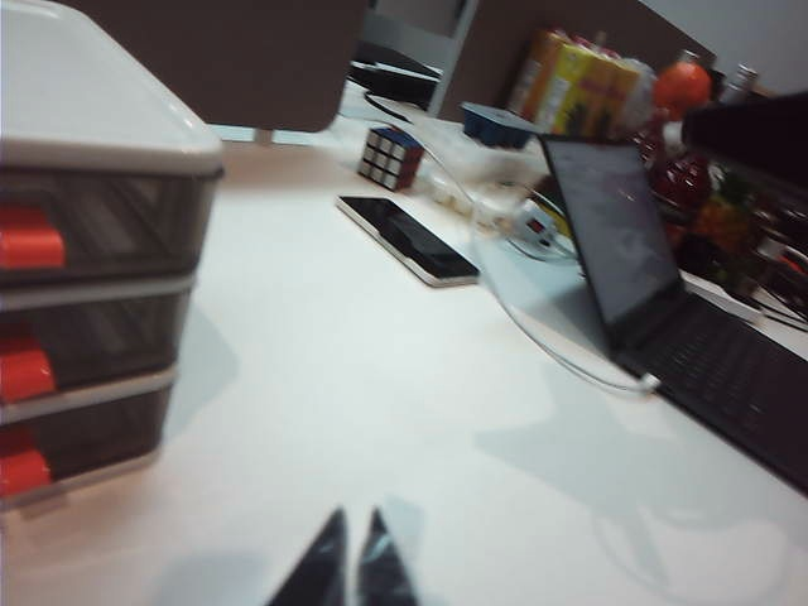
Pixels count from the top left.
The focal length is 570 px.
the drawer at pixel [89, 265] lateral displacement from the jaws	10.3 cm left
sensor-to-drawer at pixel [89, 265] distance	19.7 cm
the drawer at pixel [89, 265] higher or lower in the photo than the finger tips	higher
